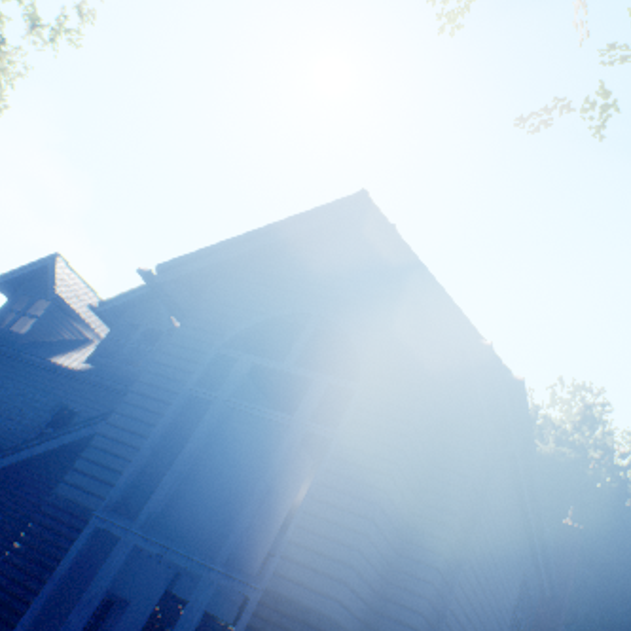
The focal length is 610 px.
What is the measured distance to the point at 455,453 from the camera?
26.5ft

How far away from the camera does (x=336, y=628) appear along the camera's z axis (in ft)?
21.4

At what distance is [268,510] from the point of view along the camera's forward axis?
13.4m

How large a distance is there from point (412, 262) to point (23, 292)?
60.4ft

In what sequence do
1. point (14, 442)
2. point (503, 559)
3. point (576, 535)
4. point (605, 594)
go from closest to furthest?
1. point (503, 559)
2. point (576, 535)
3. point (14, 442)
4. point (605, 594)

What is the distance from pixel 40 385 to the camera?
19305mm

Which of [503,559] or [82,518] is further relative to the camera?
[503,559]

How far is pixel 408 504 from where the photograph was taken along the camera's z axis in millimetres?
7611

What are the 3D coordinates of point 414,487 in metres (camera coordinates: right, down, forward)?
(1.29, 2.13, 7.67)

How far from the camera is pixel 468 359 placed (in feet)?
23.3

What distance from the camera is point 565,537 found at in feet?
51.6

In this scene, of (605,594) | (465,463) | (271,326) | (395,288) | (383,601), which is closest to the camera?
(383,601)

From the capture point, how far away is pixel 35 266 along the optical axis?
22.7 meters

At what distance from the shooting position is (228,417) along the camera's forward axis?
1168 cm

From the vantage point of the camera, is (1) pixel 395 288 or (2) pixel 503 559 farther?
(2) pixel 503 559

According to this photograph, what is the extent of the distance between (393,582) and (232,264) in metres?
5.14

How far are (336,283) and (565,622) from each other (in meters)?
54.9

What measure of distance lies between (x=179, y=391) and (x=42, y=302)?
16.7m

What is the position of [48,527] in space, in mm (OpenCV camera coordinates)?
(-3082, 2502, 8263)

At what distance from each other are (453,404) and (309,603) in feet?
10.5

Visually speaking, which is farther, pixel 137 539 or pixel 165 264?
pixel 165 264

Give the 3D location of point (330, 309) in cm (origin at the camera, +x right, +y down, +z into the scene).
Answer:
(29, -10, 884)

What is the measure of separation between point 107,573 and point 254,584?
1848 millimetres
